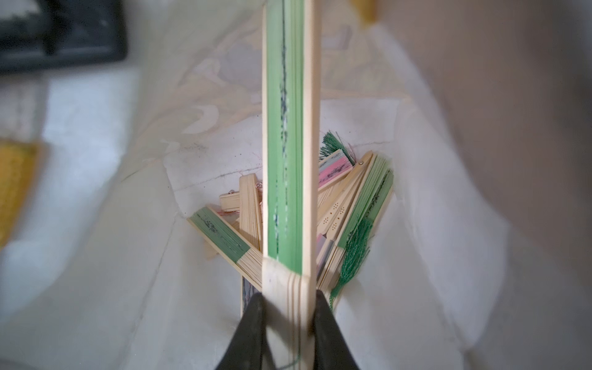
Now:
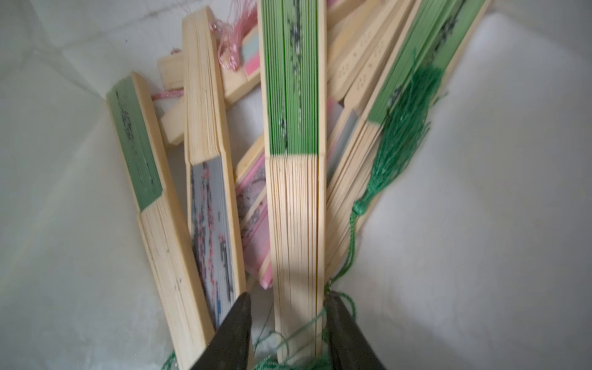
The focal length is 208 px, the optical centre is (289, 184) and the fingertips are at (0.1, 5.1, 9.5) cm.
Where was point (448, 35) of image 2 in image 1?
[375, 203]
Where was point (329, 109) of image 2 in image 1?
[317, 240]
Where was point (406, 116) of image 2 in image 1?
[355, 246]
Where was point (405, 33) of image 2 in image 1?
[354, 203]
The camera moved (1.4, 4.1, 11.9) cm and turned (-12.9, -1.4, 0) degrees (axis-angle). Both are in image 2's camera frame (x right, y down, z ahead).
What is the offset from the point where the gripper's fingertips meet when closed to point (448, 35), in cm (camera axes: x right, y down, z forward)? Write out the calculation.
Same point in image 1: (375, 203)
Lens distortion: small, but non-square pixels can throw off triangulation
Estimated depth ≈ 9.8 cm
Right of the camera ≈ 7.5 cm
Down from the camera ≈ -6.6 cm
From the fingertips = (right, down, depth) - fingertips = (7.5, -6.6, 9.8) - (0.1, 5.1, 9.5) = (7.4, -11.7, 0.3) cm
Between the fingers? no
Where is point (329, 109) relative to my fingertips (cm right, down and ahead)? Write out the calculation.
Same point in image 1: (317, 240)
Lens distortion: small, but non-square pixels can throw off triangulation
Estimated depth ≈ 10.8 cm
Right of the camera ≈ 2.1 cm
Down from the camera ≈ -3.6 cm
From the fingertips = (right, down, depth) - fingertips = (2.1, -3.6, 10.8) - (0.1, 5.1, 9.5) = (2.0, -8.7, 1.3) cm
Between the fingers? no
